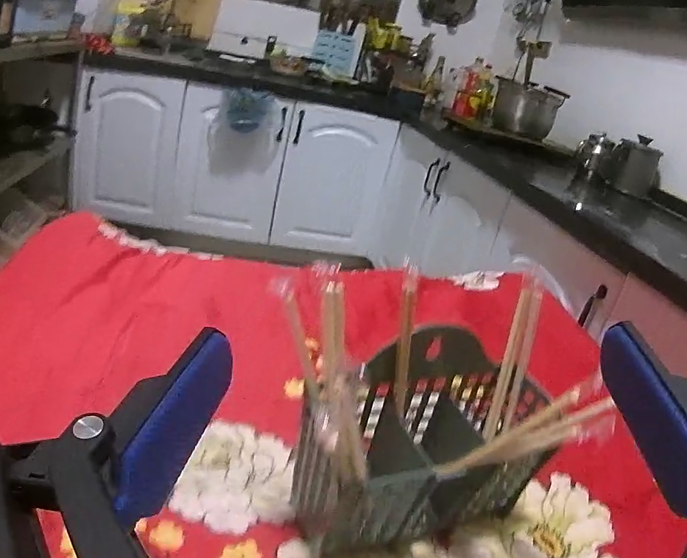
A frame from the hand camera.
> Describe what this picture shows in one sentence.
A gripper with blue pads is open over a dark plastic holder of wrapped chopsticks on a red floral cloth, with white kitchen cabinets and a dark countertop behind.
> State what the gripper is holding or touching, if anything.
Nothing
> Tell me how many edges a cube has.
A cube has 12 edges.
> Is the camera closer to the red floral tablecloth at (65, 331) than to the dark grid utensil caddy at (433, 486)? Reply YES or NO.
NO
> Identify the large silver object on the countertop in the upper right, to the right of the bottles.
It is a metal cooking pot.
